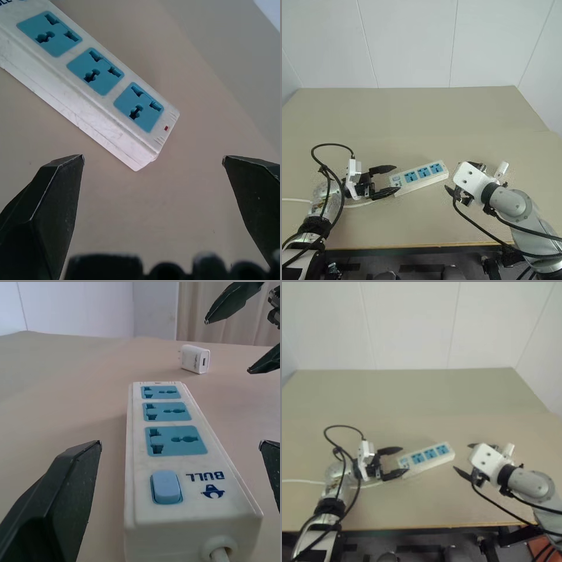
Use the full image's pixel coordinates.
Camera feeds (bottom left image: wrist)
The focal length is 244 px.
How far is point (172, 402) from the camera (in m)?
0.194
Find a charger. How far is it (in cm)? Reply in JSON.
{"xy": [194, 359], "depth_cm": 38.7}
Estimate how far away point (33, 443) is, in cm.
20.1
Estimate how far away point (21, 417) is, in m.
0.243
